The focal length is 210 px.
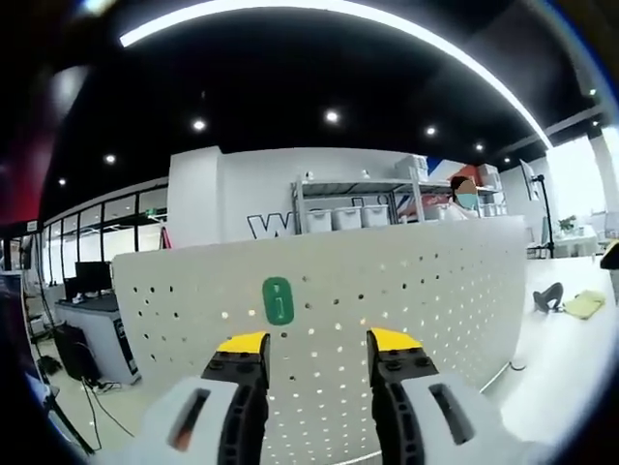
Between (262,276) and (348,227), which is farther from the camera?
(348,227)

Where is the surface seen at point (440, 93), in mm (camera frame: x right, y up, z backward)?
(1763, 2011, -1918)

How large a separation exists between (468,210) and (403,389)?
5.978 ft

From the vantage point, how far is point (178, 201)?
209.1cm

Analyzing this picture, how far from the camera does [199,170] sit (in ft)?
7.119

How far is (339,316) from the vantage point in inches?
7.20

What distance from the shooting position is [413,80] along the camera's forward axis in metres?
1.800

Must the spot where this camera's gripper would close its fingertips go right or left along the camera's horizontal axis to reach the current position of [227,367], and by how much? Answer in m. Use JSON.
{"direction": "left", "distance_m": 0.036}

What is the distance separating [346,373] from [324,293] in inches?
3.79

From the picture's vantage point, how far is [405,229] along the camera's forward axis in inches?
7.94

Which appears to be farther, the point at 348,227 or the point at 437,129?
the point at 437,129

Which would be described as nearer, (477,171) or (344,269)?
(344,269)

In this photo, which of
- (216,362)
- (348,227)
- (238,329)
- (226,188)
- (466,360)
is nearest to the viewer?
(216,362)

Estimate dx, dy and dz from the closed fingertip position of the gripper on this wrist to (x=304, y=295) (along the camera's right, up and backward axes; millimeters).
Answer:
(-7, -2, -54)

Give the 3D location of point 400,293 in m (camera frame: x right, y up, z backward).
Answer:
(0.091, -0.058, -0.196)

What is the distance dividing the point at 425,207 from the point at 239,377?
11.521ft

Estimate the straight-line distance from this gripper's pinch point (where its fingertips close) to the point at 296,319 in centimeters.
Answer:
5.8

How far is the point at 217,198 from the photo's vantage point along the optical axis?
222.5 cm

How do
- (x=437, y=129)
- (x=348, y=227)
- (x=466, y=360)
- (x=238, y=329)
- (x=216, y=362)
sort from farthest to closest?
(x=437, y=129) > (x=348, y=227) > (x=466, y=360) > (x=238, y=329) > (x=216, y=362)

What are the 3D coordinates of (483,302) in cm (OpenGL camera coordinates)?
(26.3, -10.2, -22.6)

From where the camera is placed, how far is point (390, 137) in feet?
9.583

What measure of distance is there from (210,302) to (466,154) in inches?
197.00

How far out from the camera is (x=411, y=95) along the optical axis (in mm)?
2062

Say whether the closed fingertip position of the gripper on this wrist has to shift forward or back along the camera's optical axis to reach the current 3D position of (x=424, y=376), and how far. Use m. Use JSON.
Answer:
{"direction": "back", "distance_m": 0.066}

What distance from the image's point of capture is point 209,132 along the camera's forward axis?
2431 mm

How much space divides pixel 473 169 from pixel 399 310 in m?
5.223

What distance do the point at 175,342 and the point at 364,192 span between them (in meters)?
2.809
